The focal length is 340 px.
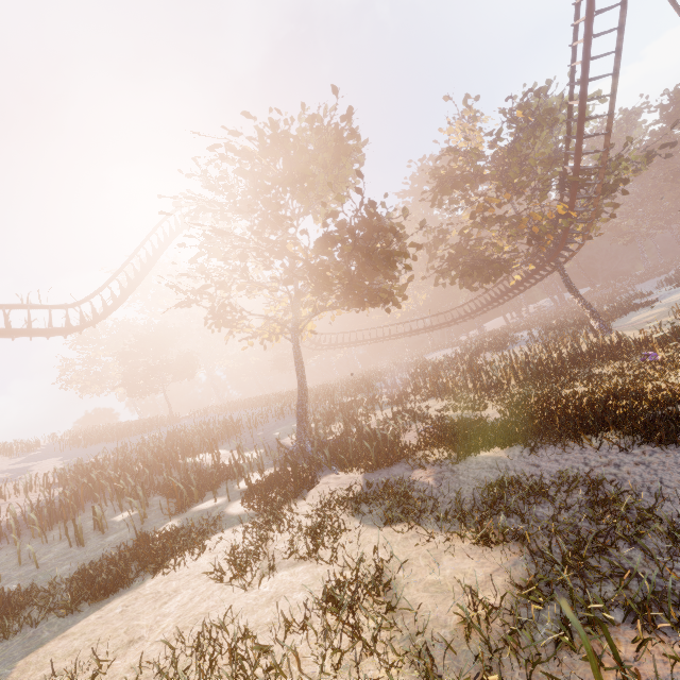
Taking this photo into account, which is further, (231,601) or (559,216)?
(559,216)

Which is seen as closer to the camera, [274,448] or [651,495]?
[651,495]

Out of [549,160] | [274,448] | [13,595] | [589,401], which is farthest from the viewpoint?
[549,160]

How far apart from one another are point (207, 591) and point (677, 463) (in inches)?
362

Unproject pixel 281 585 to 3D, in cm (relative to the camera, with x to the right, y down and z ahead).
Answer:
(-107, 446, 616)

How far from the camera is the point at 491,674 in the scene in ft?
11.6

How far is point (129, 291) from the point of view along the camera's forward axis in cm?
2336

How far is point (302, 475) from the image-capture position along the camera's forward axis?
427 inches

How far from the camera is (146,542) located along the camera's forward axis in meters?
9.01

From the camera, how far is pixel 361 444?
1348 centimetres

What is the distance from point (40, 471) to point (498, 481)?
28.7 meters

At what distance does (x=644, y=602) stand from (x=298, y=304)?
14.4 meters

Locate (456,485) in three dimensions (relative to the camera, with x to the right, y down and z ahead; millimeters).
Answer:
(2786, 3472, 8141)

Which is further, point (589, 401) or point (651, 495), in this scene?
point (589, 401)

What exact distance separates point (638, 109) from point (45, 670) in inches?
4218

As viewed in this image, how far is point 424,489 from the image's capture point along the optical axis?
27.6ft

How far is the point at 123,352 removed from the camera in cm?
4009

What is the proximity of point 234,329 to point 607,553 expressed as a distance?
51.1 feet

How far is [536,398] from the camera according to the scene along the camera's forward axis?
14117 millimetres

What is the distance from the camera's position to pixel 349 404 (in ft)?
77.9

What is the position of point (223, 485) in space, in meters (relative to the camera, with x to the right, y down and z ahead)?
(-4.46, 5.56, 13.04)

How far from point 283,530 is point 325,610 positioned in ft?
11.6

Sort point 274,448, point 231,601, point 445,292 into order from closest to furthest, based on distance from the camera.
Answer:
point 231,601 → point 274,448 → point 445,292
